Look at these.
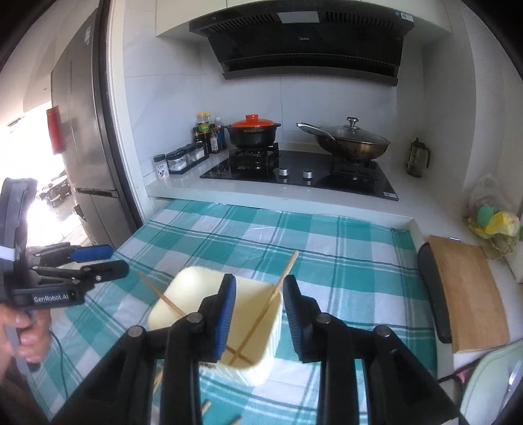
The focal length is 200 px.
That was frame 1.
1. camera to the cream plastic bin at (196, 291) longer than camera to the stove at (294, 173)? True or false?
false
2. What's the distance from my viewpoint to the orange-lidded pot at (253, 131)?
approx. 73.6cm
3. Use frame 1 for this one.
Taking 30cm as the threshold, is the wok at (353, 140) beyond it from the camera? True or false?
true
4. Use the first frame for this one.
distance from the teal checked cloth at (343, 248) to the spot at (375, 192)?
approx. 27.4cm
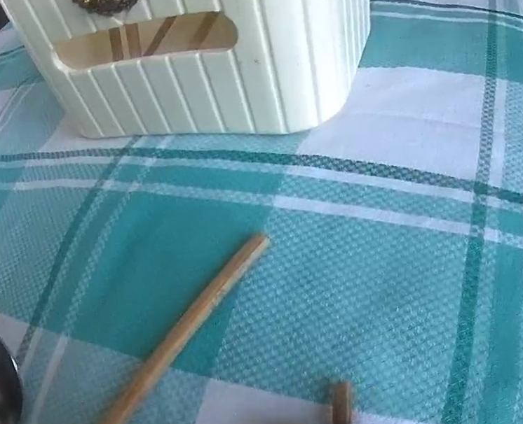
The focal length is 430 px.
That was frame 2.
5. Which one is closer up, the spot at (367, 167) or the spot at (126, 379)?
the spot at (126, 379)
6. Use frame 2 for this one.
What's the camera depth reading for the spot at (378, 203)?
approx. 16.0cm
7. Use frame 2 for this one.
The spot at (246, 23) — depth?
approx. 15.1cm
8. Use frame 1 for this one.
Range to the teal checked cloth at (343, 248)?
approx. 47.4cm
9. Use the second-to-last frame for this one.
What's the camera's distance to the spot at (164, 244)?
approx. 53.4cm
